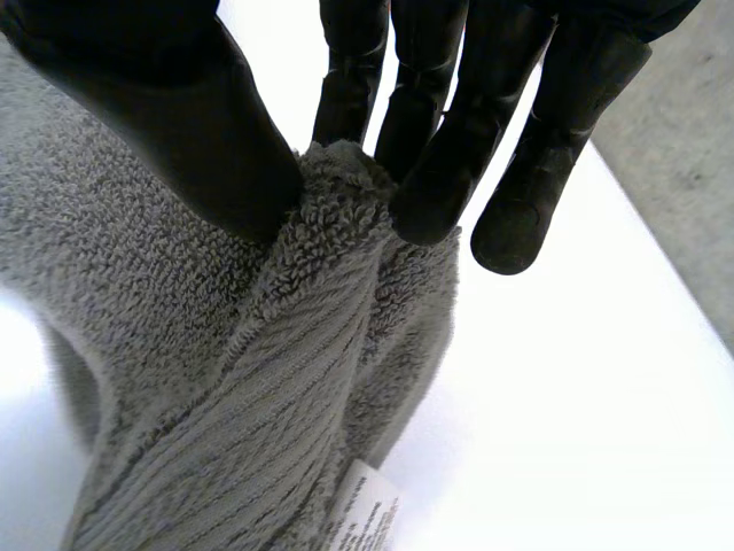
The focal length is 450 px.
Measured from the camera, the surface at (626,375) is 16 inches away.
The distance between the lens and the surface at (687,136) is 21 inches.
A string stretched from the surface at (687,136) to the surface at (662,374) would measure 12 inches.
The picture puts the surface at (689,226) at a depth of 22 inches.
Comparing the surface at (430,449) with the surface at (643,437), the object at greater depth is the surface at (643,437).
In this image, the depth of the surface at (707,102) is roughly 21 inches.
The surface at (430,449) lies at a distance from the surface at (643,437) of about 9 inches.
